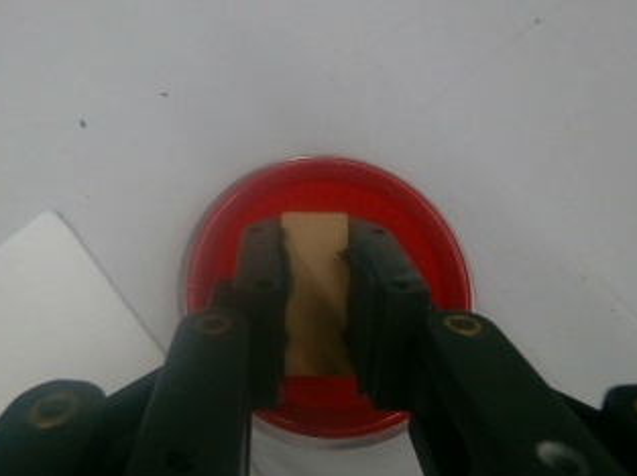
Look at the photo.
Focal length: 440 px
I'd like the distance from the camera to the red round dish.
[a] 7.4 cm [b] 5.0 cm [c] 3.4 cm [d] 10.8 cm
d
